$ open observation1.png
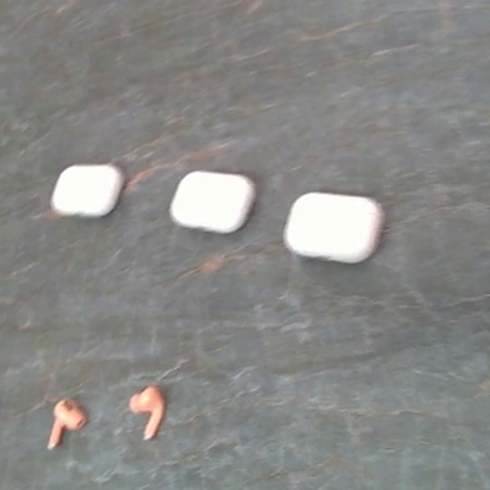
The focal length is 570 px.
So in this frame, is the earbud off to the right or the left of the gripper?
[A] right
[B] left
[B]
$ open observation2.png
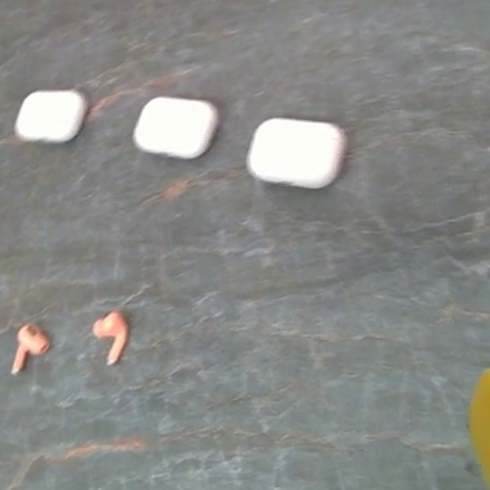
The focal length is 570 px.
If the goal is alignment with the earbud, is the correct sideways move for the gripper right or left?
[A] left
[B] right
[A]
